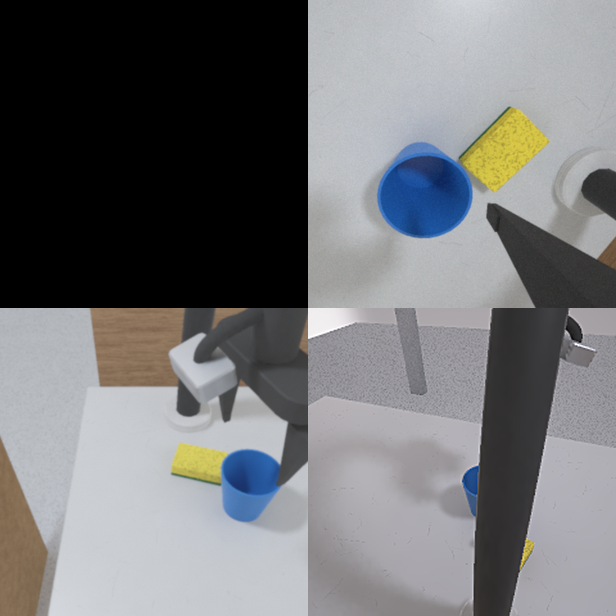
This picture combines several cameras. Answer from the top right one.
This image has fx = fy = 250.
How far is the spot at (574, 137) from the sponge @ (503, 149) (mm)? Reply in plain English.
It's about 102 millimeters.

How far is the spot at (574, 137) from where the picture was taken (mm)? Reply in plain English.
Close to 342 millimeters.

Given the spot at (558, 215) and the sponge @ (503, 149), return the one farther from the camera. Reply in plain English.
I think the spot at (558, 215).

how far away is the spot at (512, 67) from the camera in this shot
I need it in mm. Reply in plain English.
About 297 millimeters.

What's the distance to the spot at (590, 240) from the camera position (mm)? Reply in plain English.
Maybe 401 millimeters.

What distance separates the cup @ (424, 192) from the camera (mm)? Reply in plain English.
307 millimeters or so.

Which lies at a shorter distance from the camera: the spot at (426, 258) or the spot at (477, 14)? Reply in plain English.
The spot at (477, 14).

